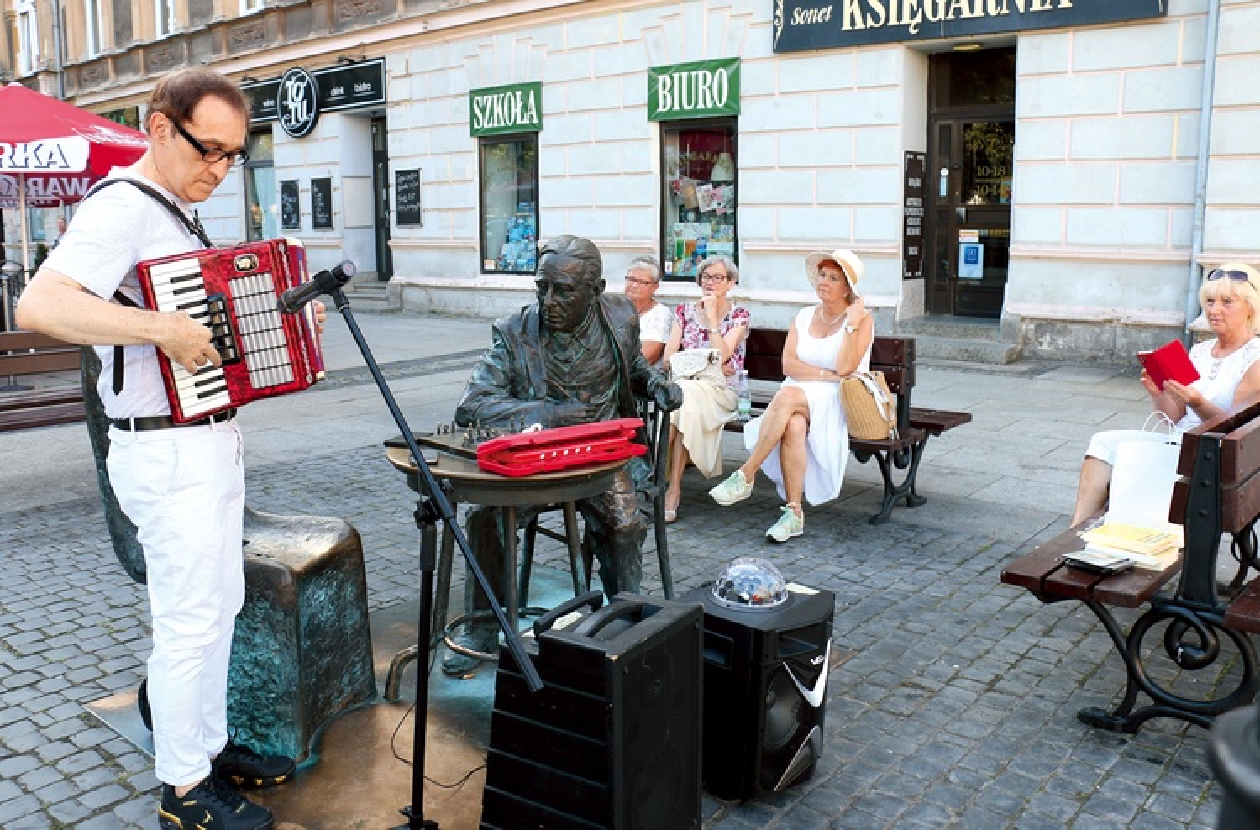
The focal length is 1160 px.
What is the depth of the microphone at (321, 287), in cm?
257.8
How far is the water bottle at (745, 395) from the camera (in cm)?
668.8
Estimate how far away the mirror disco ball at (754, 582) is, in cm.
316.6
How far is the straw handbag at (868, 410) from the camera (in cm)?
590.2
